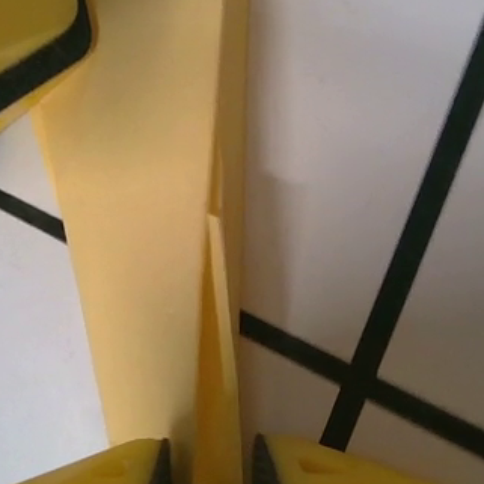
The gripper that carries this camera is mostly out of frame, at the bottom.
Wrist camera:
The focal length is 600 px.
how much do we shift the wrist sideways to center the fingers on the paper near column 140, row 181 Left by 1.2 cm
What is the depth gap between the gripper fingertips and the paper near column 140, row 181, along the approach direction only? About 2.5 cm
